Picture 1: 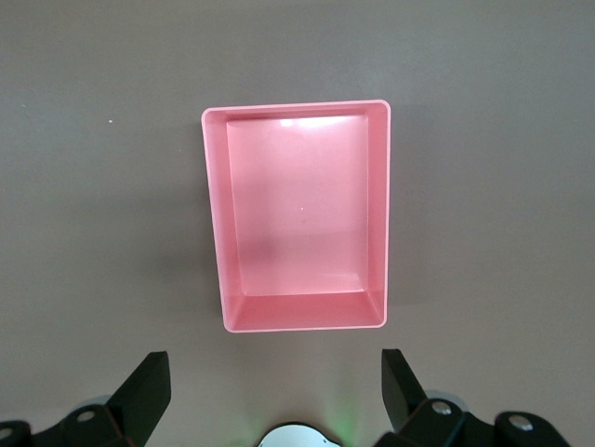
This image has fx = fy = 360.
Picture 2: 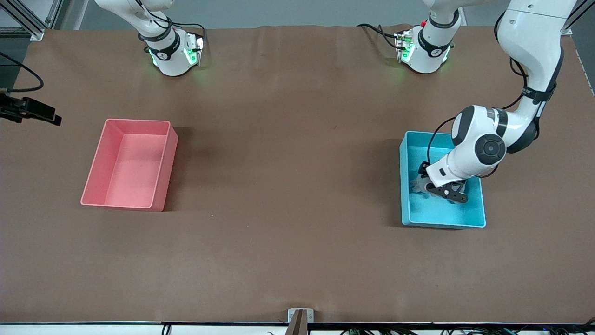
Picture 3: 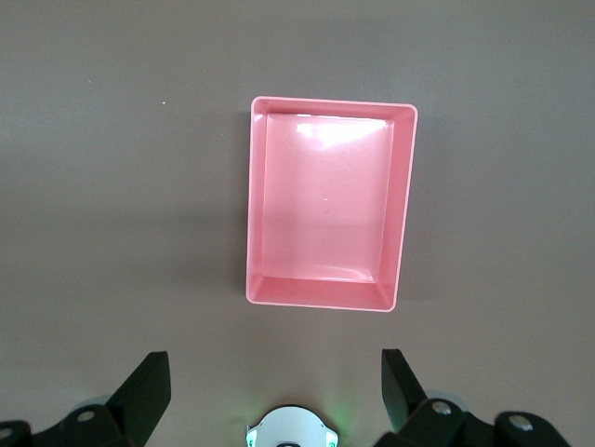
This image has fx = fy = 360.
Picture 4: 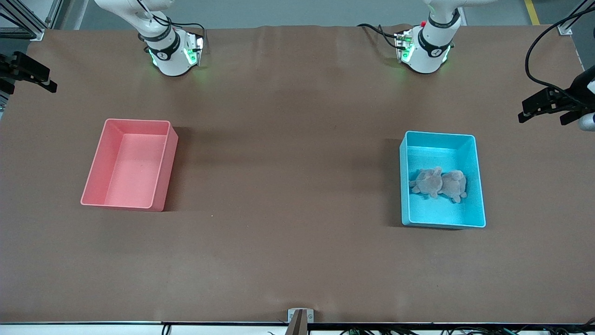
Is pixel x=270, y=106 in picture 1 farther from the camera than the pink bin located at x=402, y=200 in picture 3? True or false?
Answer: false
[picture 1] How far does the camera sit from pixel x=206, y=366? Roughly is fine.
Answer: 67 centimetres
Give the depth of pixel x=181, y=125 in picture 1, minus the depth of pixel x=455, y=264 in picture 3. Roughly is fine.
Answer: -11 centimetres
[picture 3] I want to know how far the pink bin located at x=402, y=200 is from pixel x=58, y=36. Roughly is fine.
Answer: 63 centimetres
